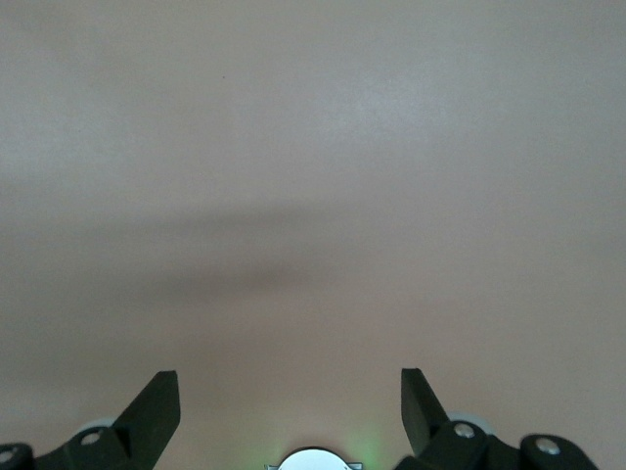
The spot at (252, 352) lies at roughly 67.9 cm from the camera.
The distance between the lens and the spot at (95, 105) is 59.0 cm.
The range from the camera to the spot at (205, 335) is 67.4 cm.
